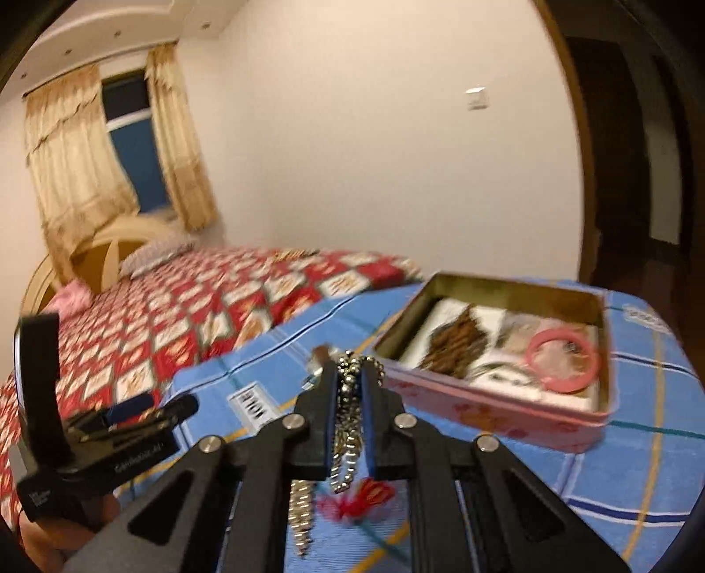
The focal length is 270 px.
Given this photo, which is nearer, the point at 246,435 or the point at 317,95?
the point at 246,435

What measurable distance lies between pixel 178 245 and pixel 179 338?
149.0 cm

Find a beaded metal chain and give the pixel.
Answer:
(346, 440)

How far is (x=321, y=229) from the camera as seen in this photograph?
1816 mm

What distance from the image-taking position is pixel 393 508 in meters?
0.131

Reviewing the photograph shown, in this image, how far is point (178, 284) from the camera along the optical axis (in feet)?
2.724

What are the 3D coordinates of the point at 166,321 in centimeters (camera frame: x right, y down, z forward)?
(-39.2, 4.5, 50.2)

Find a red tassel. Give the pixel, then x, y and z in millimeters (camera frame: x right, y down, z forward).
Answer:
(370, 498), at (17, 127, 141)

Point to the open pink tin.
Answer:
[493, 396]

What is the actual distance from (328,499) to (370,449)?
0.394 ft

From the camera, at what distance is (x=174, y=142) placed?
5.020 ft

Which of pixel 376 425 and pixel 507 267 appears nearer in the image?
pixel 376 425

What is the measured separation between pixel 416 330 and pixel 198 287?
26.17 inches

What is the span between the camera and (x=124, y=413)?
158 mm

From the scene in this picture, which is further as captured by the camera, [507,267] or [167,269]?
[167,269]

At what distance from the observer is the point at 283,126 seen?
1546 mm

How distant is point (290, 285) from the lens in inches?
19.24

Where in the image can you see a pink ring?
(563,361)

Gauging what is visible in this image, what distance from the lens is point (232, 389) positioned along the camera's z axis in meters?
0.251

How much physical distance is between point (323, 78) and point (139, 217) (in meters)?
1.624

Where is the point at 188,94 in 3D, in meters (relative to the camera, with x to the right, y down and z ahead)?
(-1.342, -1.779, 1.515)
